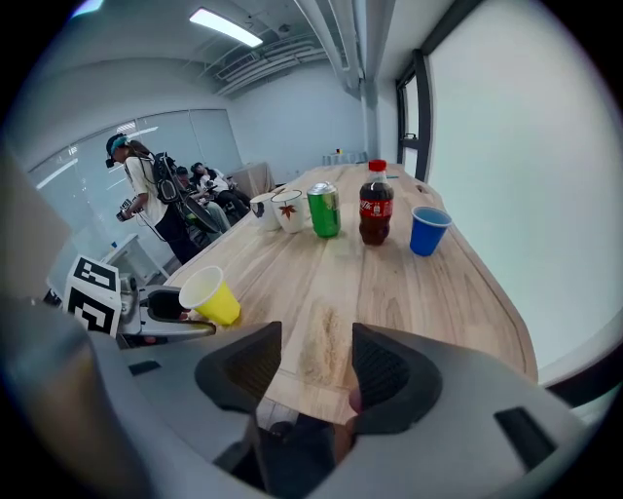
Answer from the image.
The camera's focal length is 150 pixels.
**Question:** How far from the camera would you say the surface at (310, 305) is? Measure in cm.
**Answer:** 21.3

**Question:** Could you check which is nearer to the camera, the surface at (221, 249) or the surface at (253, 320)?
**Answer:** surface at (253, 320)

**Question:** What distance separates the surface at (284, 368) from the camera? Measure in cm.
**Answer:** 14.8

**Question:** How far does the surface at (253, 320) sit from the surface at (220, 313)? Measure in cm.
**Answer:** 5.1

